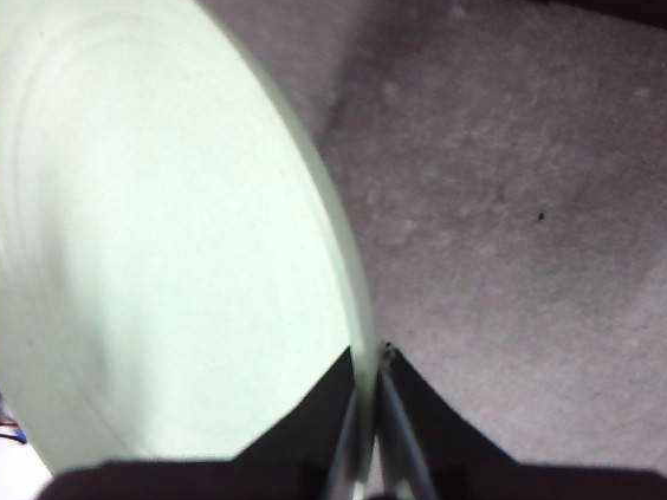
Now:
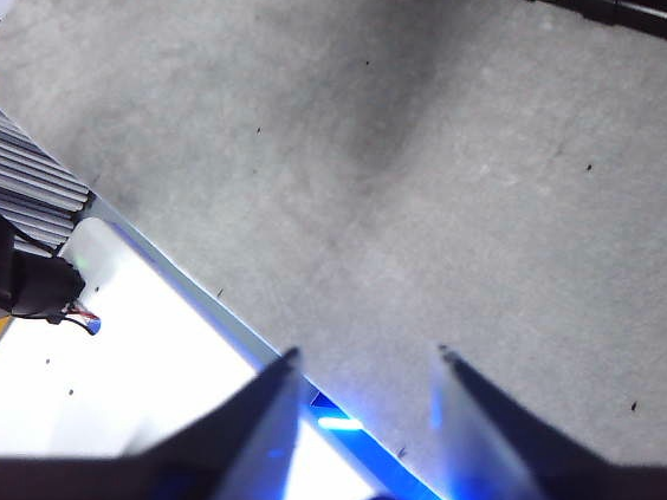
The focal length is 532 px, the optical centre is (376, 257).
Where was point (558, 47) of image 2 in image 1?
[479, 44]
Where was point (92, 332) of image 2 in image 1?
[21, 440]
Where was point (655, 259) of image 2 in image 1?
[639, 337]
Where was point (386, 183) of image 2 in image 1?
hidden
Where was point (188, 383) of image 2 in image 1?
hidden
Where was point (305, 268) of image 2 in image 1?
hidden
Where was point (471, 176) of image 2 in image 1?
[394, 237]
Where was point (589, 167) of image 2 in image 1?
[540, 216]
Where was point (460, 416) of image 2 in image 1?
on the gripper
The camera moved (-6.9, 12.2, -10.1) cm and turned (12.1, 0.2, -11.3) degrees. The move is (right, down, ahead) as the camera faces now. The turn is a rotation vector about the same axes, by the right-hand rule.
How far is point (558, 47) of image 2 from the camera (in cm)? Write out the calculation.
Same point in image 1: (479, 44)
Lens distortion: small
Without the rotation = (479, 44) rotated by (-12.1, -0.2, 11.3) degrees = (498, 188)
Shift in y = 188 − 47 = 141 px
Pixels from centre = 188 − 257 = -69 px
Depth = (focal length × move down − pixels from centre × move ahead) ÷ shift = (532 × 12.2 − (-69) × (-10.1)) ÷ 141 = (6490.4 − 696.9) ÷ 141 = 5793.5 ÷ 141 = 41.1 cm
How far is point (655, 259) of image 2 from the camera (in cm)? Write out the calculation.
Same point in image 1: (639, 337)
Lens distortion: small
Without the rotation = (639, 337) rotated by (-12.1, -0.2, 11.3) degrees = (621, 511)
Shift in y = 511 − 259 = 252 px
Pixels from centre = 511 − 257 = 254 px
Depth = (focal length × move down − pixels from centre × move ahead) ÷ shift = (532 × 12.2 − 254 × (-10.1)) ÷ 252 = (6490.4 − (-2565.4)) ÷ 252 = 9055.8 ÷ 252 = 35.9 cm
